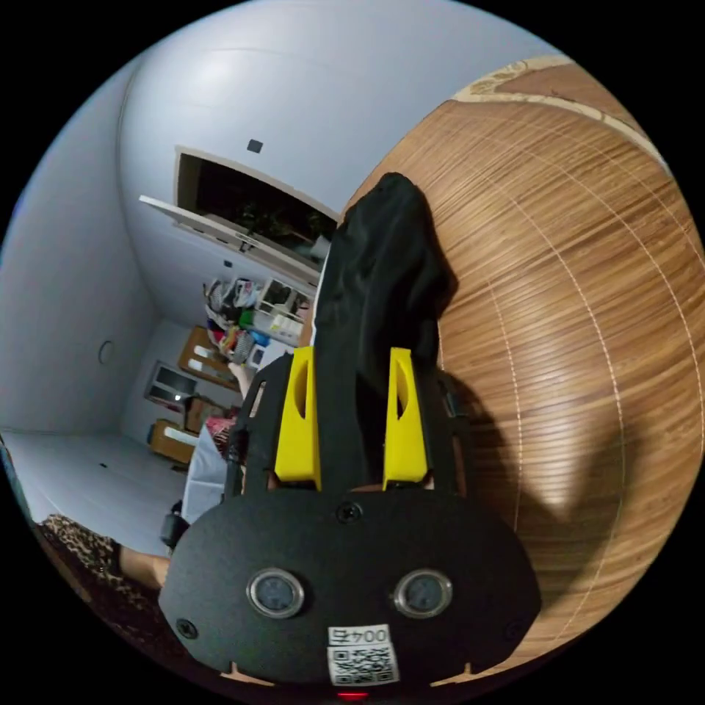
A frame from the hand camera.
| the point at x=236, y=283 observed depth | 236 cm. |
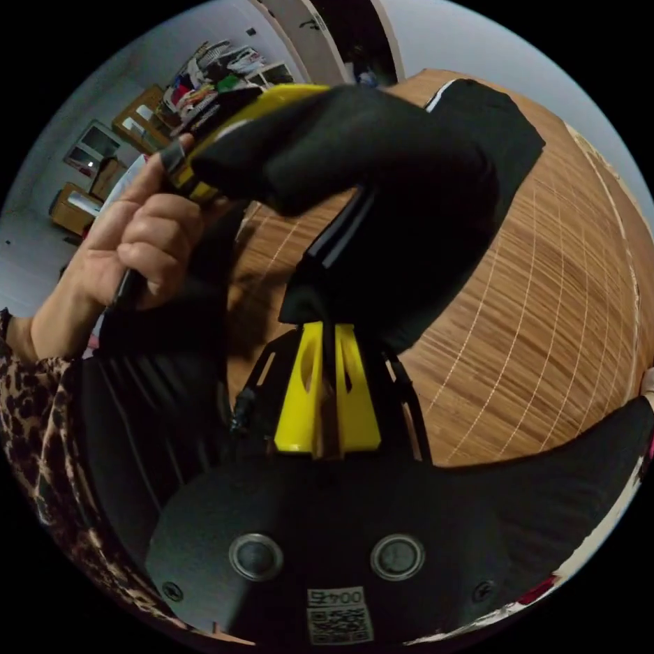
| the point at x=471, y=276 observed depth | 22 cm. |
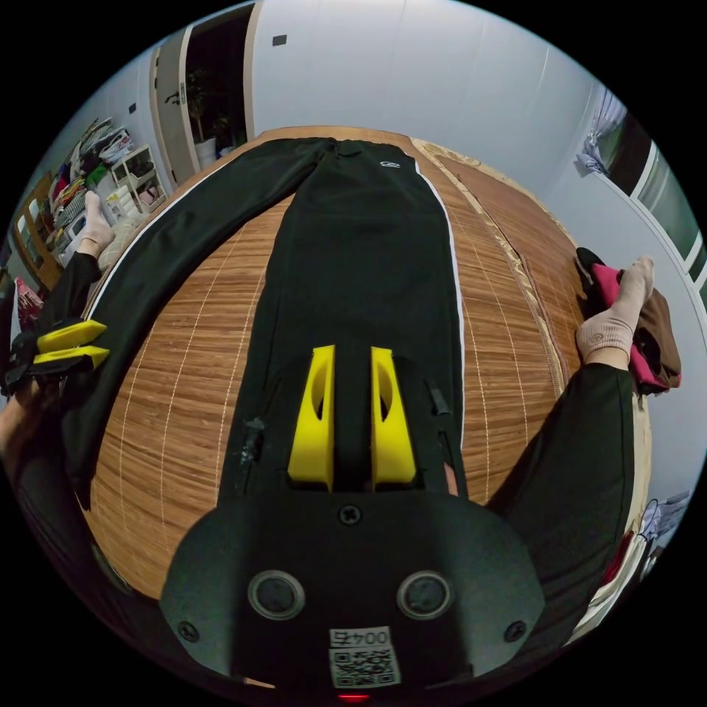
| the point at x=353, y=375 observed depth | 18 cm. |
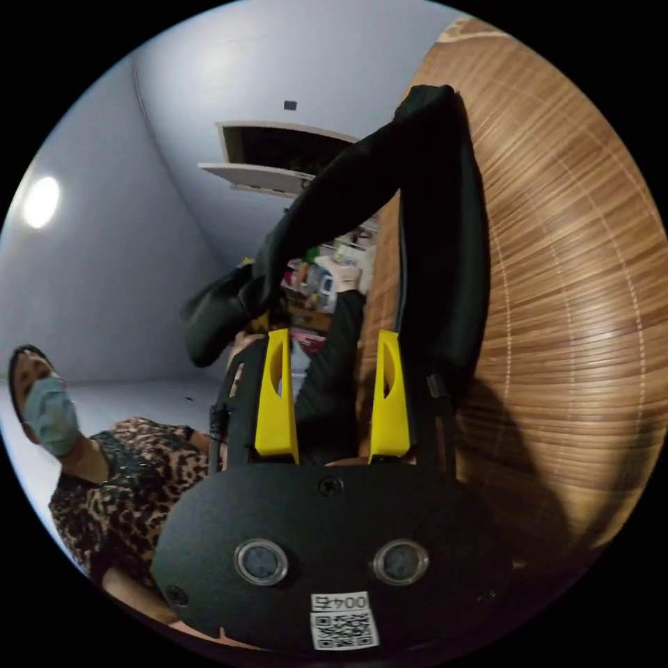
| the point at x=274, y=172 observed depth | 134 cm. |
